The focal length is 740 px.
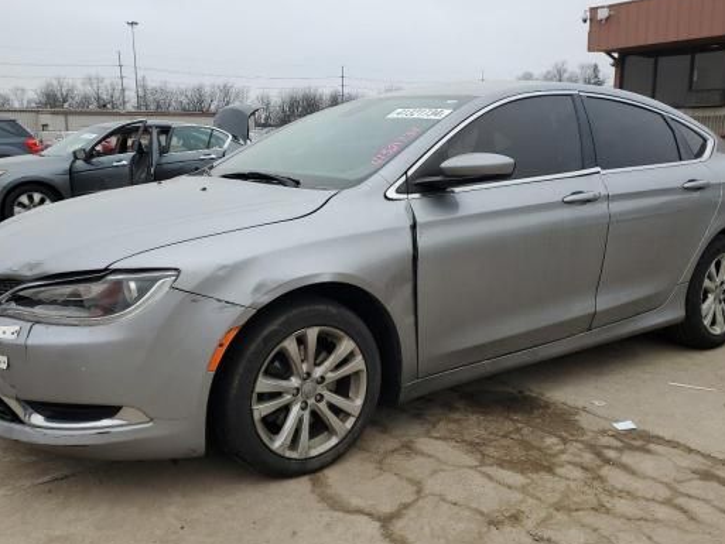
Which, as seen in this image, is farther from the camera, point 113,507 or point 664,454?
point 664,454

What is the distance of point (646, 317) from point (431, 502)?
1994 millimetres

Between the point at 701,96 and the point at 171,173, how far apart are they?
2033 centimetres

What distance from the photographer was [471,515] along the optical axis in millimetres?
2629

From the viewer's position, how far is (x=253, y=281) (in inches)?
102

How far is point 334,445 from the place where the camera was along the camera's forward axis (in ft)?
9.60

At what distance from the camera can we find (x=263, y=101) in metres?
69.9

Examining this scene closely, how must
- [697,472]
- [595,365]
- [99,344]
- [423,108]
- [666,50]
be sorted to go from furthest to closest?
[666,50] → [595,365] → [423,108] → [697,472] → [99,344]

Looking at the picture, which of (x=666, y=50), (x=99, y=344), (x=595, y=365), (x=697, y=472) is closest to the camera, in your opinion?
(x=99, y=344)

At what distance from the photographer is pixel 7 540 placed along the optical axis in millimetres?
2464

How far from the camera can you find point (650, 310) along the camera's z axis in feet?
13.5

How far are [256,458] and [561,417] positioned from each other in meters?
1.55

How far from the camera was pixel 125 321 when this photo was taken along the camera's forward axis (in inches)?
96.1

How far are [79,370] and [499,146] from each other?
2.10 m

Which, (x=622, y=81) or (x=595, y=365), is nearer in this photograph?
(x=595, y=365)

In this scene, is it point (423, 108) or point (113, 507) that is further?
point (423, 108)

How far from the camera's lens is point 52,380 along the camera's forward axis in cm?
245

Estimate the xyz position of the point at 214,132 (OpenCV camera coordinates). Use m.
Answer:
(-2.11, -1.99, 10.58)

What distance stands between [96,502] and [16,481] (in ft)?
1.28

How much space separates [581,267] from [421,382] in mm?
1071

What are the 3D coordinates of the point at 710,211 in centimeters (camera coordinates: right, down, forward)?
(199, -35, 427)

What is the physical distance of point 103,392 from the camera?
8.06ft

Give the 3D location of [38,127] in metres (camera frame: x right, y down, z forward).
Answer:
(-21.00, -9.35, 48.25)
